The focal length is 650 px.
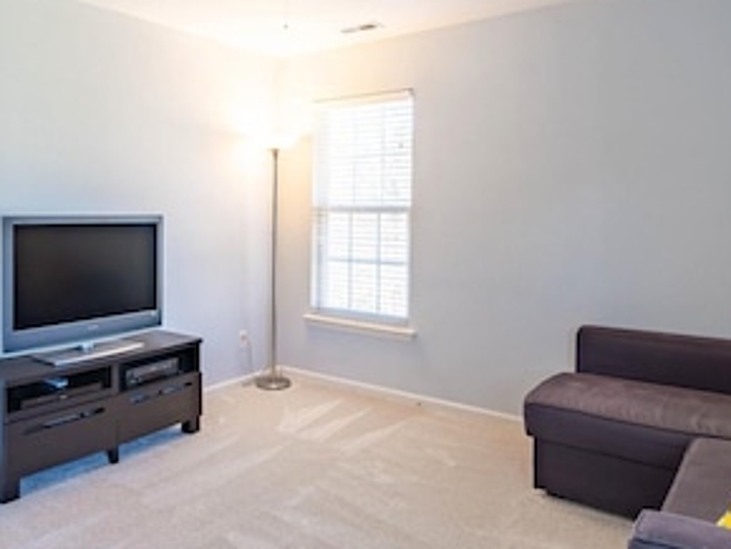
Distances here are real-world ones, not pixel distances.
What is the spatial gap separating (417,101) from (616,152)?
4.15 ft

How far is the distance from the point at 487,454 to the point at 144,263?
2.20 meters

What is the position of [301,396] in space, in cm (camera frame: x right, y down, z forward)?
(-51, 85, 470)

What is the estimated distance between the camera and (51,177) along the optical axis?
11.0 ft

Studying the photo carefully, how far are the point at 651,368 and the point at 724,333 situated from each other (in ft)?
1.41

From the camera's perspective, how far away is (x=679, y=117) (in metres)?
3.80

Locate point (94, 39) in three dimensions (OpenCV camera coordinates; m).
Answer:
(-1.60, -1.39, 3.51)

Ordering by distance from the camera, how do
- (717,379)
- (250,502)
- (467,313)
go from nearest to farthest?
1. (250,502)
2. (717,379)
3. (467,313)

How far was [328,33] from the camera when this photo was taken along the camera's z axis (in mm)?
4369

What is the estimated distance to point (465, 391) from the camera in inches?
178

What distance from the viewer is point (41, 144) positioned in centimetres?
328

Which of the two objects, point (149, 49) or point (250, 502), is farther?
point (149, 49)

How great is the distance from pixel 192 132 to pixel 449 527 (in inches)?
113

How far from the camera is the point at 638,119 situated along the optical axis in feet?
12.8

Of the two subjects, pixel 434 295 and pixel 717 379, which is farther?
pixel 434 295

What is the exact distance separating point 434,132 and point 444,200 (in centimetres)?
46

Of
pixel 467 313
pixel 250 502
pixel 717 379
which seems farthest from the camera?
pixel 467 313

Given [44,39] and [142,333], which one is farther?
[142,333]

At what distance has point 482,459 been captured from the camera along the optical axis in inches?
148

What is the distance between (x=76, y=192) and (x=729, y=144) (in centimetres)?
347

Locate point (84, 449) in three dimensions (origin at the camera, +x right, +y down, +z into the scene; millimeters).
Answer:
(-1422, 873, 3121)

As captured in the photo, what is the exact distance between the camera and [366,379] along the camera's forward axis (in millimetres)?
4897

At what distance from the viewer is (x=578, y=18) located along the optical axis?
3.95m
